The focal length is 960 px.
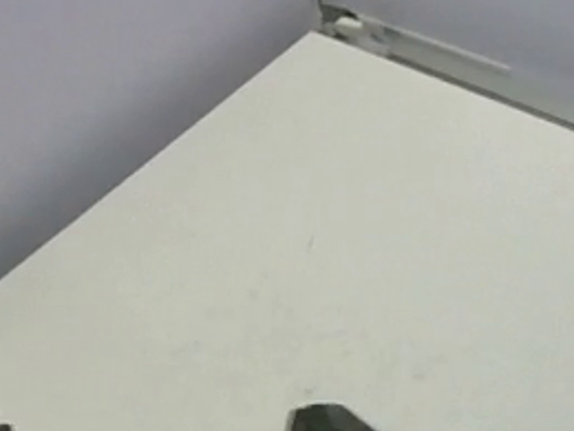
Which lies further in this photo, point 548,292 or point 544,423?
point 548,292

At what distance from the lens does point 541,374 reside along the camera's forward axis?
593 mm

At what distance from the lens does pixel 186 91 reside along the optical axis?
886mm

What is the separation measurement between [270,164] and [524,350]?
0.273 metres

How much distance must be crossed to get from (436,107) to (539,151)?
0.099 meters

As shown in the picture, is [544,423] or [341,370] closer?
[544,423]

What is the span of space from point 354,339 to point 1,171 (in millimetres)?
334

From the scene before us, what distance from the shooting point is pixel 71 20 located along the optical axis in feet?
2.540

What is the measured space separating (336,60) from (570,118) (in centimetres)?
21.4

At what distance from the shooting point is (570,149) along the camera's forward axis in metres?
0.723

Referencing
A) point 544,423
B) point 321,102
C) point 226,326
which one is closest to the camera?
point 544,423

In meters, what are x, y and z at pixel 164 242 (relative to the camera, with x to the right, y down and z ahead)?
(-0.098, 0.021, 0.754)

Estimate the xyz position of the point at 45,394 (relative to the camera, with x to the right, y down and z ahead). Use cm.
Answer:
(-17.5, 12.9, 67.0)

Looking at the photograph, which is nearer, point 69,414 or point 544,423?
point 544,423

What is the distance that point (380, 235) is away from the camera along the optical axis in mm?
705

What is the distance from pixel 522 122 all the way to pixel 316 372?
0.263 meters

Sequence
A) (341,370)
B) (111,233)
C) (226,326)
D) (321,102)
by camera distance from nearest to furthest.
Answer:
(341,370)
(226,326)
(111,233)
(321,102)

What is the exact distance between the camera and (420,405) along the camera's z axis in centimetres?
59.6

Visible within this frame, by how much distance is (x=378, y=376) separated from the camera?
0.617m

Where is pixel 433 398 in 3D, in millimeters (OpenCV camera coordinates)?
(89, 113, 597)

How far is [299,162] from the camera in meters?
0.786

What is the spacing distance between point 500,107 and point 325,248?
18.2 cm

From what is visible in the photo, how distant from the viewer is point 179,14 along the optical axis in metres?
0.848
